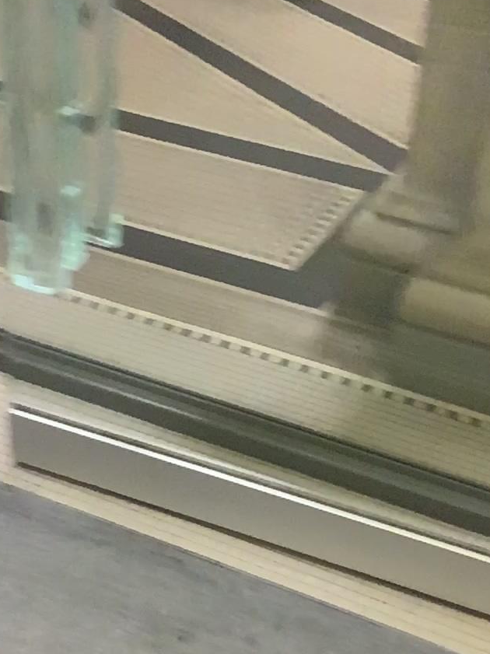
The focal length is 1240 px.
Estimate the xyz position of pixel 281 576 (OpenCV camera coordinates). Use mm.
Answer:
(57, 383, 1893)

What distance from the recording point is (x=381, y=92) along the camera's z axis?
11.9 feet

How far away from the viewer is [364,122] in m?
3.46

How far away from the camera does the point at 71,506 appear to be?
1.99 m

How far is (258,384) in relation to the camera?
232 cm

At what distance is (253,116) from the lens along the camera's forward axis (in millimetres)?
3429

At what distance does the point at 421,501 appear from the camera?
2.01 metres

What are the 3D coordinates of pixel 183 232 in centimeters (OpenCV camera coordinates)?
(-14, -22, 291)

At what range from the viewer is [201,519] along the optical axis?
1940 mm

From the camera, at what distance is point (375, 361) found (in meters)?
2.40

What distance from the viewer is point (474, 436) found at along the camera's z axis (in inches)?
88.2

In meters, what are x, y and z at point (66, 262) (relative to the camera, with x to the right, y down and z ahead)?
(-0.29, -0.11, 2.02)
